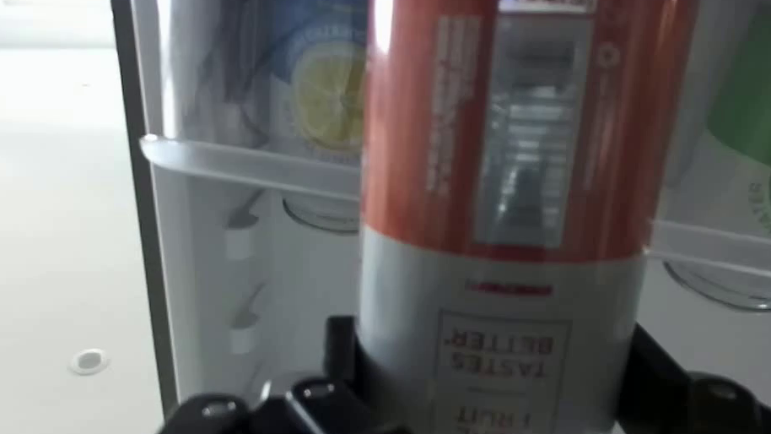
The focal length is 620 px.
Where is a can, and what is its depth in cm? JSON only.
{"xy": [527, 61], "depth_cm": 10.9}
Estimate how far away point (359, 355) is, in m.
0.145
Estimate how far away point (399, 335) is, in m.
0.132
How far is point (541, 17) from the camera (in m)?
0.107
